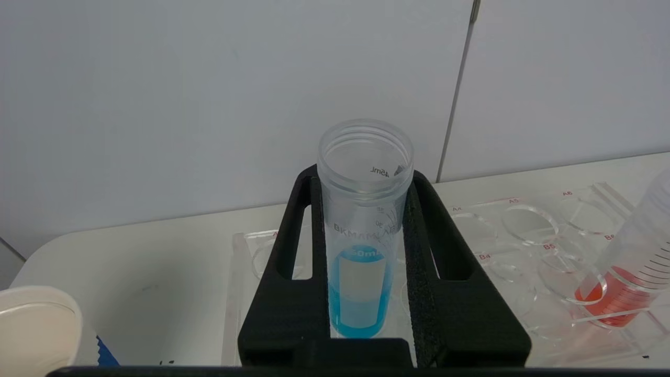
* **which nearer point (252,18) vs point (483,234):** point (252,18)
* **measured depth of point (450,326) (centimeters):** 6.6
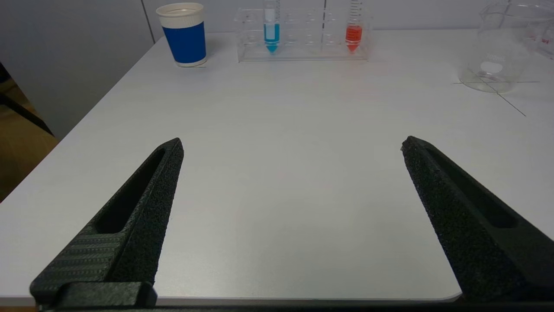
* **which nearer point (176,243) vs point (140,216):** point (140,216)
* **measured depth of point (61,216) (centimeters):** 27.0
